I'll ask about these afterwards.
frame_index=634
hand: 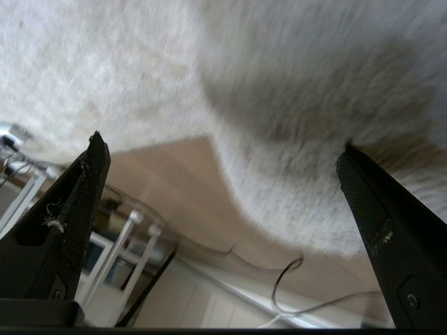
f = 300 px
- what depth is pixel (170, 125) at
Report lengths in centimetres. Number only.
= 41
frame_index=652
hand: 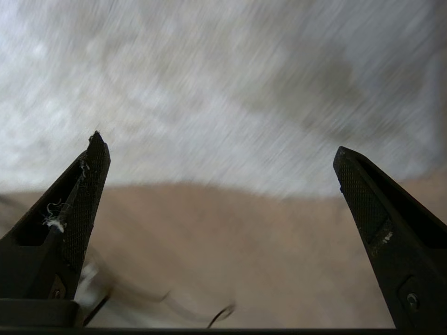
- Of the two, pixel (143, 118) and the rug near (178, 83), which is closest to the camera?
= rug near (178, 83)
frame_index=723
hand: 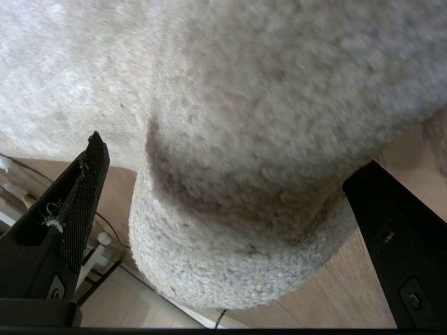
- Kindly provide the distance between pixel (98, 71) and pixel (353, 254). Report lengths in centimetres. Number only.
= 34
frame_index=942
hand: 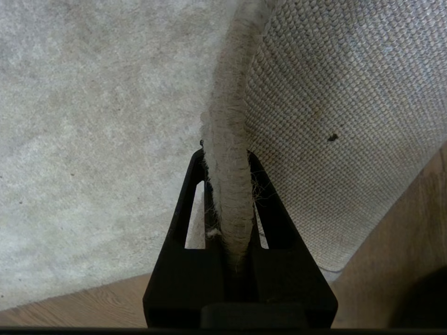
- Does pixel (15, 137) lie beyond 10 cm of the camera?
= Yes.
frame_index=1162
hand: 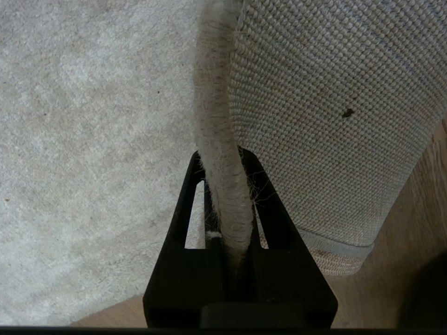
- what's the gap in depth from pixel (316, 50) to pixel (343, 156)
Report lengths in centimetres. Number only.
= 4
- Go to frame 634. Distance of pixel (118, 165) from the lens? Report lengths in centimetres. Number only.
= 67
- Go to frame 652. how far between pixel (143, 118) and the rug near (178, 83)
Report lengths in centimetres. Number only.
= 7
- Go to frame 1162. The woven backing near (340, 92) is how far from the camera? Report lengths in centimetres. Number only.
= 16
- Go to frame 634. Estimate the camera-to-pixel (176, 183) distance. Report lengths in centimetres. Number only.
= 62
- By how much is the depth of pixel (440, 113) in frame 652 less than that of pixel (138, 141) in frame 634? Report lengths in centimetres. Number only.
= 27
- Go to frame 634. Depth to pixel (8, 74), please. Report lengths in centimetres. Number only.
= 46
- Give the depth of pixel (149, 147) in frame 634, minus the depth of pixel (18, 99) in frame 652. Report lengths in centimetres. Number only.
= 12
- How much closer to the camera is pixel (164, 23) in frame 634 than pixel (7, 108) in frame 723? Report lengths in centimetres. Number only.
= 24
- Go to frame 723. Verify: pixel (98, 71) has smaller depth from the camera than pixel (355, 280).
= Yes.
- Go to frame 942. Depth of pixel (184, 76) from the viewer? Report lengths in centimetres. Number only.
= 29
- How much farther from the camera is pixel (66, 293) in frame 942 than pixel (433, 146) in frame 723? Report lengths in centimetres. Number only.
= 24
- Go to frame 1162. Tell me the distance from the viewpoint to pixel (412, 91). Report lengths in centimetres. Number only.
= 16
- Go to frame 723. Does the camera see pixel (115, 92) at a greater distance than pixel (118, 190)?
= No.
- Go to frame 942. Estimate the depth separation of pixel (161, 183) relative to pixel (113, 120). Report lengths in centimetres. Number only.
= 5
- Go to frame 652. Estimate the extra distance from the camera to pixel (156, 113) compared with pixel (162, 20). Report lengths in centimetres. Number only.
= 9
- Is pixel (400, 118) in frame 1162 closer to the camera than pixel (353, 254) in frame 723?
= Yes.
